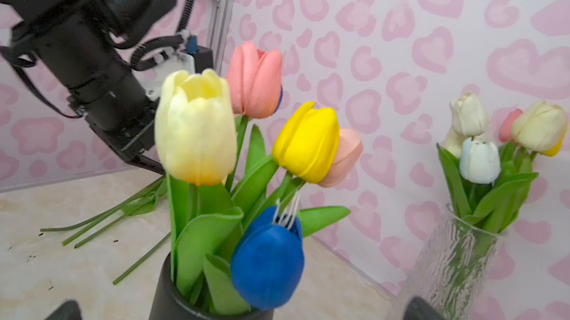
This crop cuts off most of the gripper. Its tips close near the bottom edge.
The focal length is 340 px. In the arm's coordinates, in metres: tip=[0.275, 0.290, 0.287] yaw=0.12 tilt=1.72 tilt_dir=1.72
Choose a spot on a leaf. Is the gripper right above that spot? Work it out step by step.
Leaf: at (208, 229)
Going straight down, the gripper lands: below the image
Offset right in the image ≈ -0.010 m
Offset up in the image ≈ 0.060 m
Image right, in the arm's axes = (cos(yaw), sin(yaw)) = (cos(0.12), sin(0.12)) = (0.993, 0.120)
Image up, in the arm's axes = (-sin(yaw), cos(yaw)) = (-0.120, 0.993)
Move = offset right * image right + offset up * image up = -0.010 * (0.993, 0.120) + 0.060 * (-0.120, 0.993) = (-0.017, 0.058) m
Target = tip + move = (0.275, 0.290) + (-0.017, 0.058) = (0.258, 0.348) m
Length of the move = sqrt((-0.017)^2 + 0.058^2) = 0.060 m
Lined up (within 0.02 m)? 0.060 >= 0.02, so no
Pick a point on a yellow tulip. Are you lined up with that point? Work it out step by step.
Yellow tulip: at (195, 113)
Going straight down, the gripper lands: below the image
Offset right in the image ≈ -0.023 m
Offset up in the image ≈ 0.045 m
Image right, in the arm's axes = (cos(yaw), sin(yaw)) = (cos(0.12), sin(0.12)) = (0.993, 0.120)
Image up, in the arm's axes = (-sin(yaw), cos(yaw)) = (-0.120, 0.993)
Move = offset right * image right + offset up * image up = -0.023 * (0.993, 0.120) + 0.045 * (-0.120, 0.993) = (-0.028, 0.042) m
Target = tip + move = (0.275, 0.290) + (-0.028, 0.042) = (0.247, 0.332) m
Length of the move = sqrt((-0.028)^2 + 0.042^2) = 0.050 m
Lined up (within 0.02 m)? 0.050 >= 0.02, so no
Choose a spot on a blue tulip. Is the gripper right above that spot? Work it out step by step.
Blue tulip: at (269, 255)
Going straight down, the gripper lands: below the image
Offset right in the image ≈ 0.017 m
Offset up in the image ≈ 0.045 m
Image right, in the arm's axes = (cos(yaw), sin(yaw)) = (cos(0.12), sin(0.12)) = (0.993, 0.120)
Image up, in the arm's axes = (-sin(yaw), cos(yaw)) = (-0.120, 0.993)
Move = offset right * image right + offset up * image up = 0.017 * (0.993, 0.120) + 0.045 * (-0.120, 0.993) = (0.011, 0.047) m
Target = tip + move = (0.275, 0.290) + (0.011, 0.047) = (0.286, 0.337) m
Length of the move = sqrt(0.011^2 + 0.047^2) = 0.048 m
Lined up (within 0.02 m)? 0.048 >= 0.02, so no
